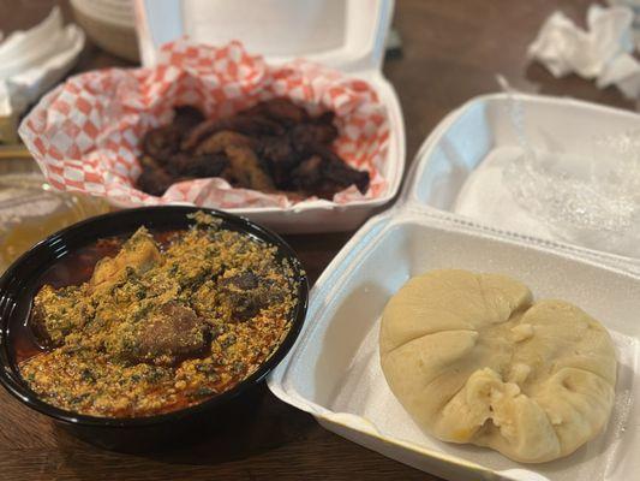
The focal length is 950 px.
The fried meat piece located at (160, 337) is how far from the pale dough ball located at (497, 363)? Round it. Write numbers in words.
seventeen centimetres
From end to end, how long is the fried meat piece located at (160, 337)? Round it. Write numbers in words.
five centimetres
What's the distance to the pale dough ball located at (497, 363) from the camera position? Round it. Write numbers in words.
forty-nine centimetres
